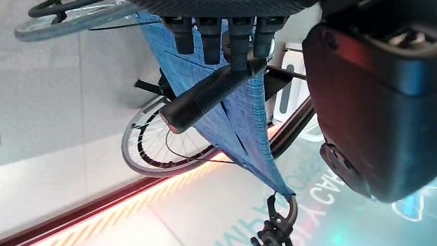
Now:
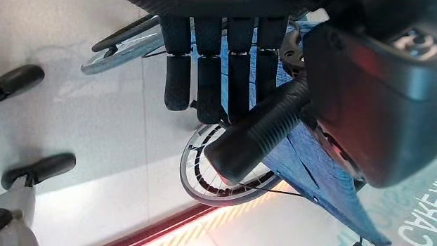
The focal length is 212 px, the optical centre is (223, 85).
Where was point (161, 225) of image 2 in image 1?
[101, 202]
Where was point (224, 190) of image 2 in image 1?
[167, 163]
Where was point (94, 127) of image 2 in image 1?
[21, 104]
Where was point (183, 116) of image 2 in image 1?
[125, 94]
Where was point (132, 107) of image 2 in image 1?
[67, 84]
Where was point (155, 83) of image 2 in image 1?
[94, 60]
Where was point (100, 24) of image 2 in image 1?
out of view
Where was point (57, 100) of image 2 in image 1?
out of view
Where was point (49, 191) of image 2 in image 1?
out of view
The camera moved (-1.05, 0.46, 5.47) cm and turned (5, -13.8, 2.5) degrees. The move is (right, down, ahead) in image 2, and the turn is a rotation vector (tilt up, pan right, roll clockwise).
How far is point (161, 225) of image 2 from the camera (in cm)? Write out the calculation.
Same point in image 1: (101, 202)
Lens distortion: small
With the camera's turn undone = (101, 202) rotated by (-5, 13.8, -2.5) degrees = (163, 218)
Disparity in y = 218 - 225 = -7 px, too small to triangulate
Depth: about 93.7 cm
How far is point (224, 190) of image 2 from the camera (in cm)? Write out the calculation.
Same point in image 1: (167, 163)
Lens distortion: small
With the camera's turn undone = (167, 163) rotated by (-5, 13.8, -2.5) degrees = (222, 183)
Disparity in y = 183 - 190 = -7 px, too small to triangulate
Depth: about 67.7 cm
